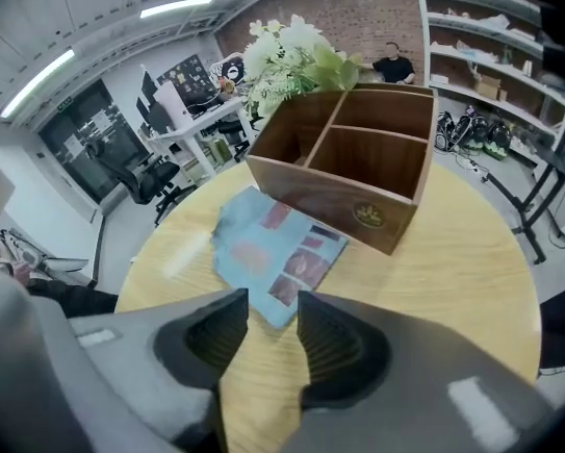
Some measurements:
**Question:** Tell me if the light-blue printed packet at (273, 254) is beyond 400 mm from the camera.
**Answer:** no

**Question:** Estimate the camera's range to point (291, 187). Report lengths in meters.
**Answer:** 0.168 m

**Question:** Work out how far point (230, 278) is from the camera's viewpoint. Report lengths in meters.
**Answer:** 0.157 m

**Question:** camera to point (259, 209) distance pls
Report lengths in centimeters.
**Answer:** 21.1 cm

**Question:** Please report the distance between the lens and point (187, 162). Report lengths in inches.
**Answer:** 66.3 in

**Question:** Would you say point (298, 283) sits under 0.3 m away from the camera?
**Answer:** yes

